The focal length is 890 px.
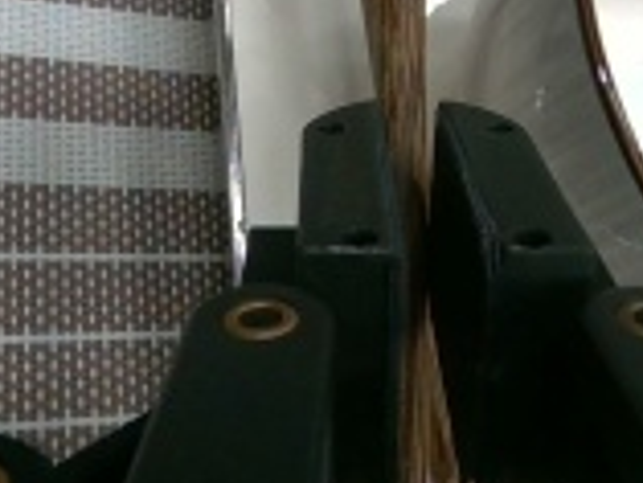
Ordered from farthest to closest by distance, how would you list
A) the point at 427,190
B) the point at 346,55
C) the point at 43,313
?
1. the point at 346,55
2. the point at 43,313
3. the point at 427,190

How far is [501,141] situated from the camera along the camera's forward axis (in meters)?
0.10

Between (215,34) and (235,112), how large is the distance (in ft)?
0.05

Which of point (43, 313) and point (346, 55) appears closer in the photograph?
point (43, 313)

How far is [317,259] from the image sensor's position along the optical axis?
0.08 metres

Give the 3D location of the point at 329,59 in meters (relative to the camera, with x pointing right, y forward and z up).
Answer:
(0.002, 0.171, 0.036)

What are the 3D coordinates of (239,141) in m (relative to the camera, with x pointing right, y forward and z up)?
(-0.013, 0.145, 0.017)

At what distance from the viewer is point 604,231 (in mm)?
115

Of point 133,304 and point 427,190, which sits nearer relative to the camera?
point 427,190

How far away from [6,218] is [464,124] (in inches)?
2.99

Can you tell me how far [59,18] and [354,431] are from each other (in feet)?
0.33

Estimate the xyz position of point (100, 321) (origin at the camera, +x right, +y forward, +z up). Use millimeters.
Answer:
(-34, 140, -12)

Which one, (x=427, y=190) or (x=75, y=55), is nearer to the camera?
(x=427, y=190)

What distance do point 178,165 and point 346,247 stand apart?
81 mm

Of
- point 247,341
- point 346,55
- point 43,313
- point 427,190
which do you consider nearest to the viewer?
point 247,341

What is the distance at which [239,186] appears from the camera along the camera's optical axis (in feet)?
0.47

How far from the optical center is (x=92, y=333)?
5.48 inches

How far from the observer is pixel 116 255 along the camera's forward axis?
0.14 metres

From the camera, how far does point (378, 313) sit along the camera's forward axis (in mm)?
79

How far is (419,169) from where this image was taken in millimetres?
101

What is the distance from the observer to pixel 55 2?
0.494ft

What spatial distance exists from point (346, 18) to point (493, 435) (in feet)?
0.37

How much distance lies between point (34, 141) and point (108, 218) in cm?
1.7
